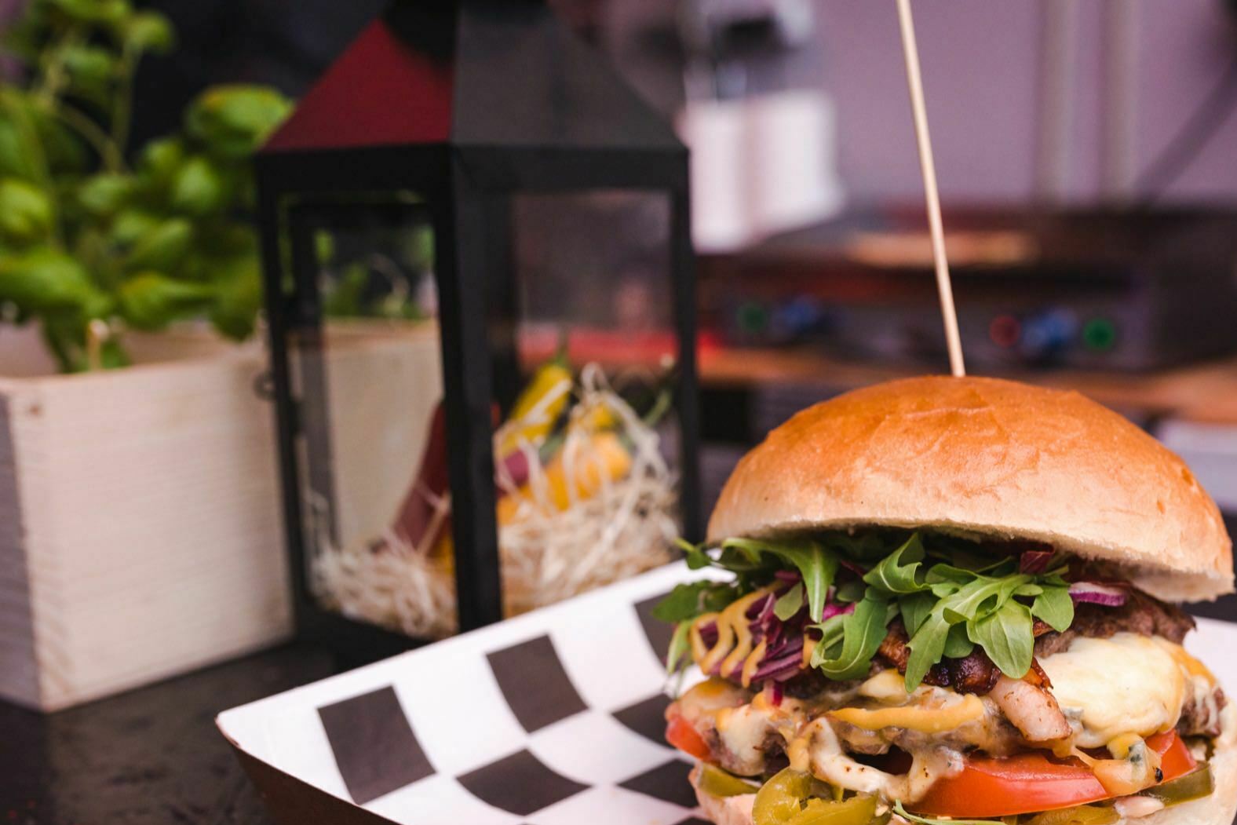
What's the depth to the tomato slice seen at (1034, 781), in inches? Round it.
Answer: 16
